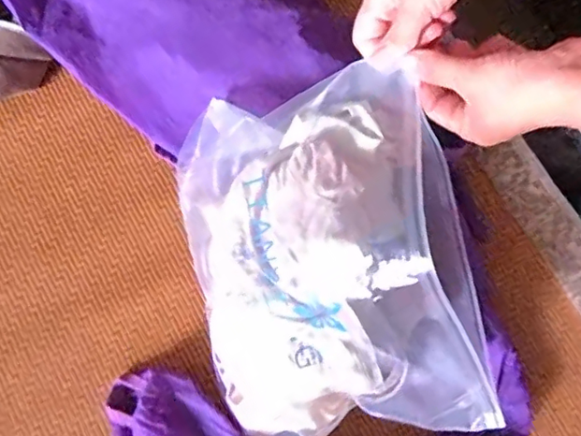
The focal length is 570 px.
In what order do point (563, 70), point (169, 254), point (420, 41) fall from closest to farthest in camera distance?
point (563, 70) → point (420, 41) → point (169, 254)

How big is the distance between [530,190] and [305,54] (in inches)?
9.57

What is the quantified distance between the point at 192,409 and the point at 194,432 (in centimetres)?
1.8

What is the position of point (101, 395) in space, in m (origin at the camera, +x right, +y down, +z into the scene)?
(-0.159, 0.149, 0.471)

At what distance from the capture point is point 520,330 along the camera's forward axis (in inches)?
20.24

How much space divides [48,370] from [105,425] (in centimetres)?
6.8

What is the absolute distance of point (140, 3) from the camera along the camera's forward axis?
48.2 cm

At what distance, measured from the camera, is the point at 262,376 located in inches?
16.75

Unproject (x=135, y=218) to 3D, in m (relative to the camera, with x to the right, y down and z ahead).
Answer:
(-0.142, 0.000, 0.511)

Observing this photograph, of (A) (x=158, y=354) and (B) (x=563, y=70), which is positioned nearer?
(B) (x=563, y=70)

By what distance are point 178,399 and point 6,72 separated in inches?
12.76

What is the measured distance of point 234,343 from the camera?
0.44 meters

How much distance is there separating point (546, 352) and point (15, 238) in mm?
481

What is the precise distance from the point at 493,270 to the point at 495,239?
0.095 ft

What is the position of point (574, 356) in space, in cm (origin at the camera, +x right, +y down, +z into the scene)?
(24.6, 12.0, 51.0)

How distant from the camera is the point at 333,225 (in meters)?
0.39

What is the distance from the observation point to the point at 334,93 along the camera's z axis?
0.43 meters

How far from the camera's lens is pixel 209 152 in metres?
0.47

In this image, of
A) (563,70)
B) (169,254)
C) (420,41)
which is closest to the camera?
(563,70)

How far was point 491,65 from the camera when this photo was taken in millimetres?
347

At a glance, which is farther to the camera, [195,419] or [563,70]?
[195,419]

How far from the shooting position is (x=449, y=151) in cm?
50.0
